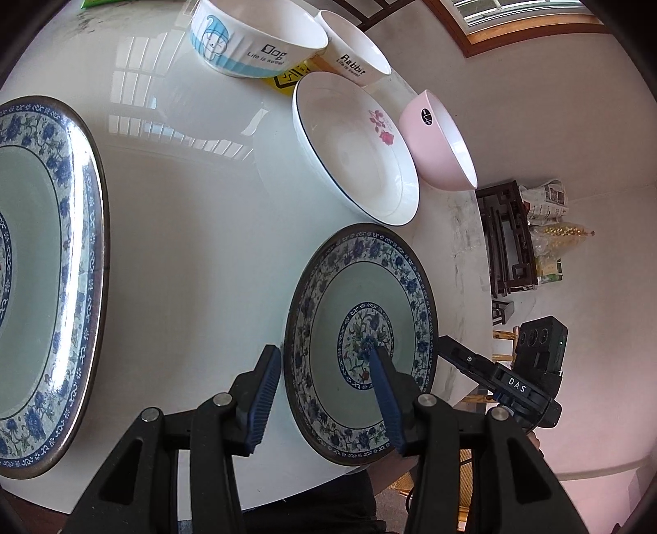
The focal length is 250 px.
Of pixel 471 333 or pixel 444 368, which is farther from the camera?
pixel 471 333

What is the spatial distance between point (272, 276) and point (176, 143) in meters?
0.107

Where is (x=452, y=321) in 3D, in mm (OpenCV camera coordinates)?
(199, 58, 353)

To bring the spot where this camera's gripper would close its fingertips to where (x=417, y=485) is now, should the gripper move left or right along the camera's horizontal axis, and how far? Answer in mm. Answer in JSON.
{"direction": "right", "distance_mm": 24}

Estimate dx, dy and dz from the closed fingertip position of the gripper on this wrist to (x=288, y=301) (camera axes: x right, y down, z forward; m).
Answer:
(-0.023, -0.023, 0.031)

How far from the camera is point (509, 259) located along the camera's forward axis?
1961 mm

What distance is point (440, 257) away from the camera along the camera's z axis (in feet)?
1.138

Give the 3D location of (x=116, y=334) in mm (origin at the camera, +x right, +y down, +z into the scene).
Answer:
(-101, 24, 90)

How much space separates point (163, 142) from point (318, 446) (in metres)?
0.211

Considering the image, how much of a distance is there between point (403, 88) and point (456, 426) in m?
0.610

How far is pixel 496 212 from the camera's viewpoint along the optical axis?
195.2cm

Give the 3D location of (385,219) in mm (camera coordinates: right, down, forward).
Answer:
(55, -58, 215)

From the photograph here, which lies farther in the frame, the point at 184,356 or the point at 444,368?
the point at 444,368

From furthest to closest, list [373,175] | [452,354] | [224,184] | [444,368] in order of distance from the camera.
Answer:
1. [444,368]
2. [373,175]
3. [452,354]
4. [224,184]

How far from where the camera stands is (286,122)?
0.178 metres

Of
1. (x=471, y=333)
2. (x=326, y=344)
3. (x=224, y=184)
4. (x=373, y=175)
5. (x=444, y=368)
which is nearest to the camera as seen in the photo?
(x=224, y=184)

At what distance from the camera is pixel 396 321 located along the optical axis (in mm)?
232

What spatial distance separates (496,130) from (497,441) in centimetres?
186.1

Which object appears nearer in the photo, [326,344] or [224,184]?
[224,184]

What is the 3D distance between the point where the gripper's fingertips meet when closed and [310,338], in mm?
29

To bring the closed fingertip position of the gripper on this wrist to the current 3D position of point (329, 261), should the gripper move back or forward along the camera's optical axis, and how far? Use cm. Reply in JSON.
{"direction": "forward", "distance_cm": 3.8}

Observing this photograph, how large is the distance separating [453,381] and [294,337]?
12.94 inches

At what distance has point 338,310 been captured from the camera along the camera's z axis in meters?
0.181

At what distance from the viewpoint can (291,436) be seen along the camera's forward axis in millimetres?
147

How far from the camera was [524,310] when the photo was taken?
82.38 inches

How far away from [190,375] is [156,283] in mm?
51

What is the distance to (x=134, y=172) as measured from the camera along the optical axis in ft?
0.329
